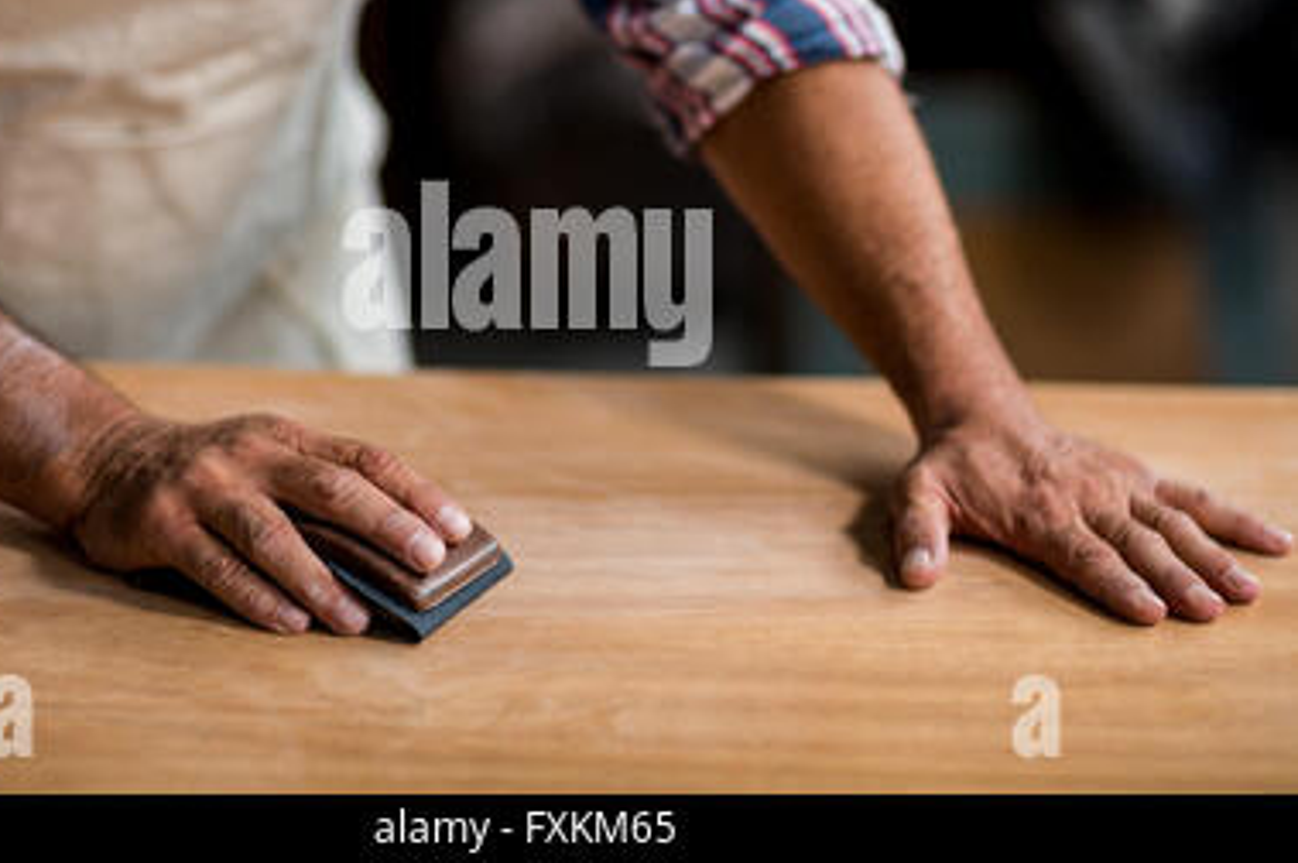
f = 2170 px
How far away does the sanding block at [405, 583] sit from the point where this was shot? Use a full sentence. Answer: The range from the camera to the sanding block at [405, 583] is 0.91 m.
